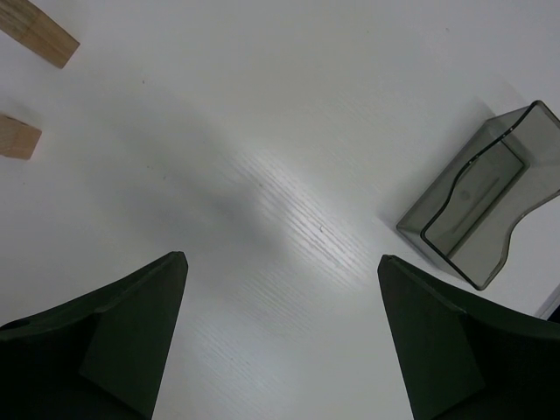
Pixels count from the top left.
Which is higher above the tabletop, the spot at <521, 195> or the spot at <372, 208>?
It's the spot at <521, 195>.

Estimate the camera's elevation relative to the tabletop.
It's 341 mm up.

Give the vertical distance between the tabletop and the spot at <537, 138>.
It's 31 mm up.

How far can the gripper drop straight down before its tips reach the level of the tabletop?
I'd estimate 194 mm.

